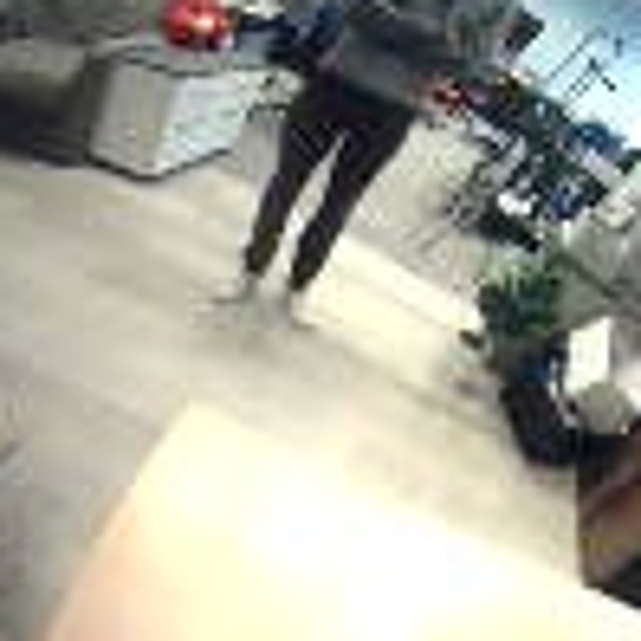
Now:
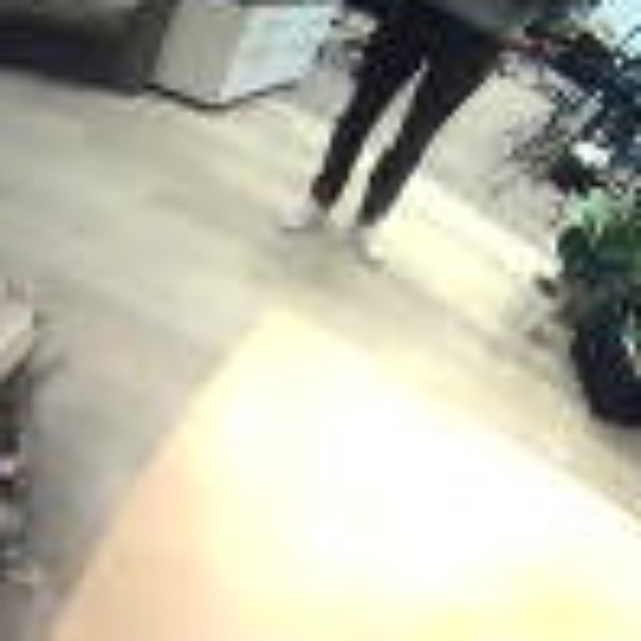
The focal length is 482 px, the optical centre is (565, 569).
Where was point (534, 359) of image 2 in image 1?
[463, 410]
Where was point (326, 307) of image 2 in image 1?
[262, 375]
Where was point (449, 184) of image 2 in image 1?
[376, 244]
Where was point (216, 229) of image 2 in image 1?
[154, 305]
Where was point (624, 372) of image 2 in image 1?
[550, 416]
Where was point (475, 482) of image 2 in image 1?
[380, 546]
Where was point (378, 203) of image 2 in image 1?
[307, 269]
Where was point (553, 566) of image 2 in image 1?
[455, 614]
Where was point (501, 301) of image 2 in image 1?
[429, 355]
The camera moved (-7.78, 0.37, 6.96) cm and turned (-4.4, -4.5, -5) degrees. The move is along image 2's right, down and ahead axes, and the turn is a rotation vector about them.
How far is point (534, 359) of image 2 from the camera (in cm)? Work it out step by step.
Same point in image 1: (463, 410)
Lens distortion: too large to triangulate
Estimated depth ≈ 191.5 cm
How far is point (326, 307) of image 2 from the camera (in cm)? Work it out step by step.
Same point in image 1: (262, 375)
Lens distortion: too large to triangulate
Estimated depth ≈ 133.4 cm
